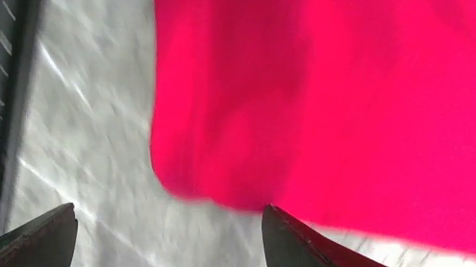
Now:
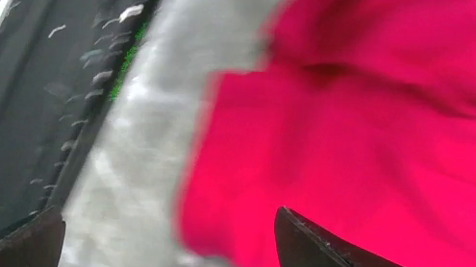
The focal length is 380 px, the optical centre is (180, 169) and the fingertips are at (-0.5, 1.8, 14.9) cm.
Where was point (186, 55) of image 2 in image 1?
out of view
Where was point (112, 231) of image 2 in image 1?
[83, 145]
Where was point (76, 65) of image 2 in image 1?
out of view
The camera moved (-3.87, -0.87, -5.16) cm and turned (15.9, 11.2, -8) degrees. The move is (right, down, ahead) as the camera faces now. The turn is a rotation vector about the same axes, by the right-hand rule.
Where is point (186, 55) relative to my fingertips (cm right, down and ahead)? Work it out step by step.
Same point in image 1: out of view, so can't triangulate
Depth ≈ 21.1 cm
Right of the camera = (x − centre x) × depth / focal length = (186 − 180) × 21.1 / 380 = 0.3 cm
Down from the camera = (y − centre y) × depth / focal length = (55 − 169) × 21.1 / 380 = -6.3 cm
From the fingertips = (right, down, depth) − fingertips = (0.3, -6.3, 21.1) − (-0.5, 1.8, 14.9) = (0.8, -8.1, 6.2) cm
If I closed now, would that point be between the fingertips? no
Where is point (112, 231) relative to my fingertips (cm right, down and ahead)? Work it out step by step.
Same point in image 1: (83, 145)
Lens distortion: small
Without the rotation = (83, 145) rotated by (-15.9, -11.2, 8) degrees = (-7, 234)
Disparity in x = -7 − 112 = -119 px
Pixels from centre = -7 − 180 = -187 px
Depth = (focal length × move right − pixels from centre × move ahead) / disparity = (380 × (-3.87) − (-187) × (-5.16)) / (-119) = (-1470.6 − 964.92) / (-119) = -2435.52 / (-119) = 20.5 cm
Right of the camera = (x − centre x) × depth / focal length = (112 − 180) × 20.5 / 380 = -3.7 cm
Down from the camera = (y − centre y) × depth / focal length = (231 − 169) × 20.5 / 380 = 3.3 cm
From the fingertips = (right, down, depth) − fingertips = (-3.7, 3.3, 20.5) − (-0.5, 1.8, 14.9) = (-3.2, 1.5, 5.6) cm
If I closed now, would that point be between the fingertips? no
